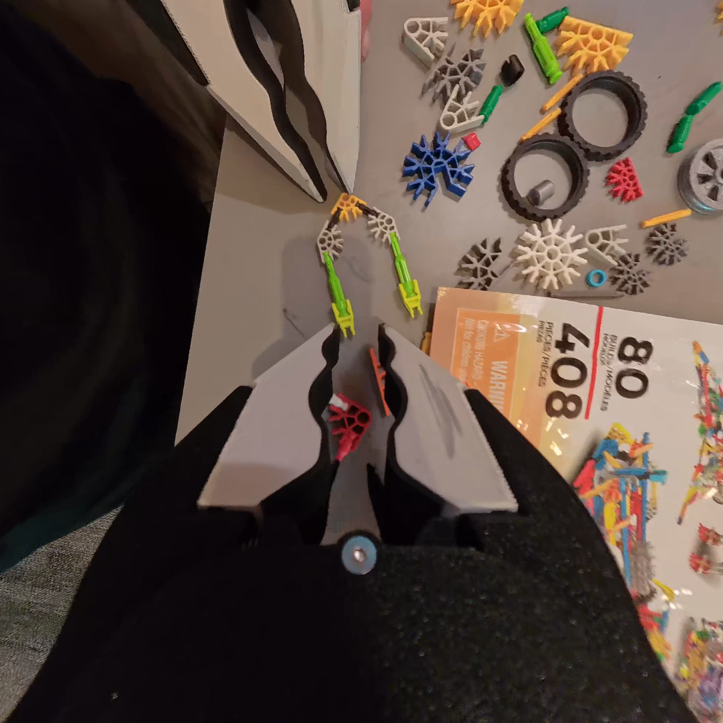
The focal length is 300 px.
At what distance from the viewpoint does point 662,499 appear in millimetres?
166

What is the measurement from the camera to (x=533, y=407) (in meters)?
0.154

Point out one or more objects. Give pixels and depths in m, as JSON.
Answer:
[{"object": "red connector", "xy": [349, 420], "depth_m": 0.169}]

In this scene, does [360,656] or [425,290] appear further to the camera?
[425,290]

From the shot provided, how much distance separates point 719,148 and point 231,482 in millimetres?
281

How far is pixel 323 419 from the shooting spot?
17.1 centimetres

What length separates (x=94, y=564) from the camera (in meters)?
0.054

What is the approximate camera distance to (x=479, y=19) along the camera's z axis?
0.160 m

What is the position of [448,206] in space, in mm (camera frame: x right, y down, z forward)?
(49, -87, 169)

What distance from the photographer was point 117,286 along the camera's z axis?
6.59 inches

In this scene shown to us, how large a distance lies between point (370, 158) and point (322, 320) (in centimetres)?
9.3

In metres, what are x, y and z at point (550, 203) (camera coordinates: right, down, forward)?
(0.105, -0.088, 0.169)

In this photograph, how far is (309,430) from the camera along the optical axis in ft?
0.263

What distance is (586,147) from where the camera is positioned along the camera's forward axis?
162mm

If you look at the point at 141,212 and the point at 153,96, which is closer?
the point at 141,212

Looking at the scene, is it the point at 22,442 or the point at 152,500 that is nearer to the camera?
the point at 152,500

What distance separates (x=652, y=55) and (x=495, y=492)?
0.845ft

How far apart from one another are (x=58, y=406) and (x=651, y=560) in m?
0.323
